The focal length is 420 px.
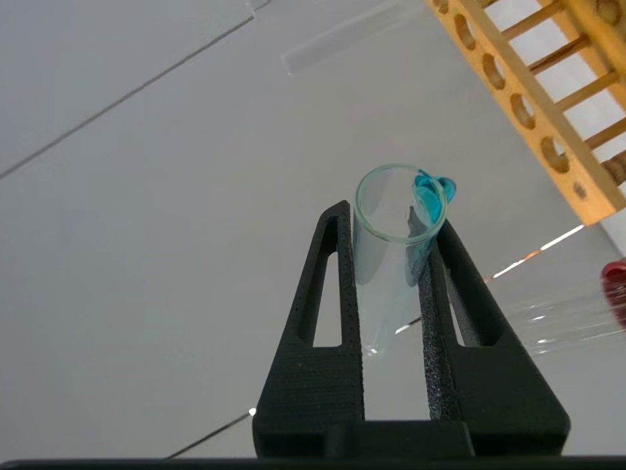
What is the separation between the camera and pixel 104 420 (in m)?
0.473

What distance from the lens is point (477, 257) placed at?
16.14 inches

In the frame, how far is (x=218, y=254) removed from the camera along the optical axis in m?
0.471

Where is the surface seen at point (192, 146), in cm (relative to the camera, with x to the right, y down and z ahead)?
(-13.6, -10.1, 49.3)

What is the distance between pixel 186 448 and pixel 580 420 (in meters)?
0.392

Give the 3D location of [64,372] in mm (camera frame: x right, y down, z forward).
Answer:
(-274, 152, 489)

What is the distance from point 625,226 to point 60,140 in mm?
619

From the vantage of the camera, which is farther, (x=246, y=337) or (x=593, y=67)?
(x=246, y=337)

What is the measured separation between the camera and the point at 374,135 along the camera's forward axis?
0.449 m

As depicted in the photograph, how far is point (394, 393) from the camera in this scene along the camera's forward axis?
412 millimetres

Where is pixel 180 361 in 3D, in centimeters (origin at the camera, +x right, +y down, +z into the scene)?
(-14.1, 13.6, 46.6)

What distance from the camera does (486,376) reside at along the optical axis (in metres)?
0.072

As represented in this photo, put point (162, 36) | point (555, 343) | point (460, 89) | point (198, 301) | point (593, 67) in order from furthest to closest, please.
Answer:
point (162, 36)
point (198, 301)
point (460, 89)
point (555, 343)
point (593, 67)

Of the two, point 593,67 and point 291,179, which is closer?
point 593,67

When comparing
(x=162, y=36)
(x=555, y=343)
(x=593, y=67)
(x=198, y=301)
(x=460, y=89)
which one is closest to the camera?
(x=593, y=67)

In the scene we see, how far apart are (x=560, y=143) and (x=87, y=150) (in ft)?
1.662

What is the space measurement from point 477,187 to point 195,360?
34.9cm

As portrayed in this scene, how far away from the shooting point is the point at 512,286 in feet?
1.309

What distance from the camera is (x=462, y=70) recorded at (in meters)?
0.438

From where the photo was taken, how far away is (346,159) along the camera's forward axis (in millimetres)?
453

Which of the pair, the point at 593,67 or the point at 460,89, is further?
the point at 460,89

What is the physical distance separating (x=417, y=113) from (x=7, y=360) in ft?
1.753

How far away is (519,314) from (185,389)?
0.353 metres
